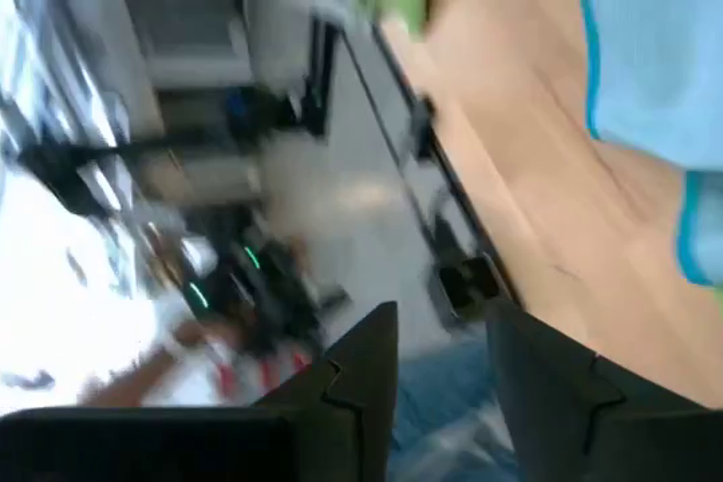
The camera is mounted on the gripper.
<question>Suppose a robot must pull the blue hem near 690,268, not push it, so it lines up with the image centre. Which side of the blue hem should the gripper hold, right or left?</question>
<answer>left</answer>
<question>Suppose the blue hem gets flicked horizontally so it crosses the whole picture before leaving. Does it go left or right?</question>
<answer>left</answer>
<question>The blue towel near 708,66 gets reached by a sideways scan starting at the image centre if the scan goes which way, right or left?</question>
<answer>right</answer>
